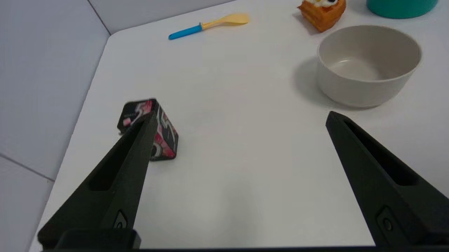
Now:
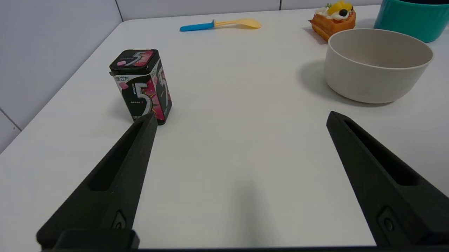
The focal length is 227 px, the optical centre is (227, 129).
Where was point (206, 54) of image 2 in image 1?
[199, 66]
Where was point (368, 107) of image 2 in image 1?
[362, 110]
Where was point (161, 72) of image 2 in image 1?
[163, 115]
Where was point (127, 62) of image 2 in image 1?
[131, 120]
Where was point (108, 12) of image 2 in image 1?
[94, 32]
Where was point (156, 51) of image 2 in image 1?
[155, 100]
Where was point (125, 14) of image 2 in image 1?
[110, 26]
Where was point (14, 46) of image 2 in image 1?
[26, 108]
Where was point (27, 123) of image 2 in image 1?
[56, 173]
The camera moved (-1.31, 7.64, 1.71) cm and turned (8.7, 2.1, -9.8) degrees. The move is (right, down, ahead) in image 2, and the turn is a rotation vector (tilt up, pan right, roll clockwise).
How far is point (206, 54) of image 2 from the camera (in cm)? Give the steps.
Match in image 1: (199, 66)
Lens distortion: small
With the camera's turn undone = (199, 66) rotated by (-8.7, -2.1, 9.8) degrees = (200, 97)
Shift in y = 97 - 54 = 43 px
Pixels from centre = 97 - 129 = -32 px
Depth = (focal length × move down - pixels from centre × move ahead) / shift = (227 × 7.64 - (-32) × 1.71) / 43 = (1734.28 - (-54.72)) / 43 = 1789 / 43 = 41.6 cm
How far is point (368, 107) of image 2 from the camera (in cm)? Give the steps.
Match in image 1: (362, 110)
Lens distortion: small
With the camera's turn undone = (362, 110) rotated by (-8.7, -2.1, 9.8) degrees = (350, 167)
Shift in y = 167 - 107 = 60 px
Pixels from centre = 167 - 129 = 38 px
Depth = (focal length × move down - pixels from centre × move ahead) / shift = (227 × 7.64 - 38 × 1.71) / 60 = (1734.28 - 64.98) / 60 = 1669.3 / 60 = 27.8 cm
